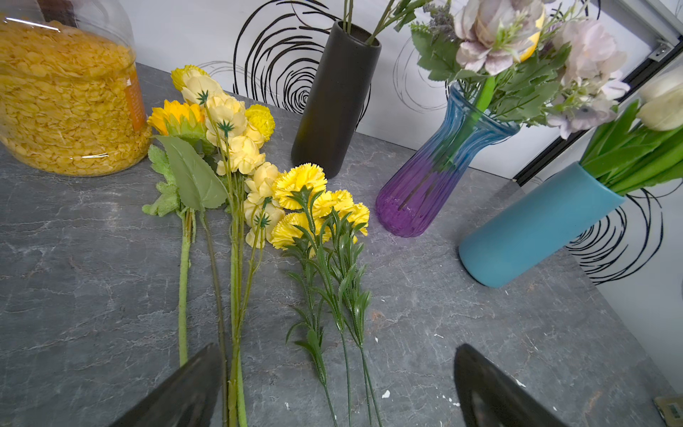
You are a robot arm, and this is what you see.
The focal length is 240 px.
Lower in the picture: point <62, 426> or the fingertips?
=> point <62, 426>
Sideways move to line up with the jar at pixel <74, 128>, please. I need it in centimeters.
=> left 27.6
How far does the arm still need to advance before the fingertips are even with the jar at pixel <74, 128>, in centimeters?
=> 19.9
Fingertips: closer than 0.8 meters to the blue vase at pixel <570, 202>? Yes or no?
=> yes
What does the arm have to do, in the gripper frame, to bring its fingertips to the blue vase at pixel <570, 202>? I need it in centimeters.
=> right 30.7, down 4.0, forward 22.8
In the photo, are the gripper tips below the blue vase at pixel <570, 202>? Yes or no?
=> yes
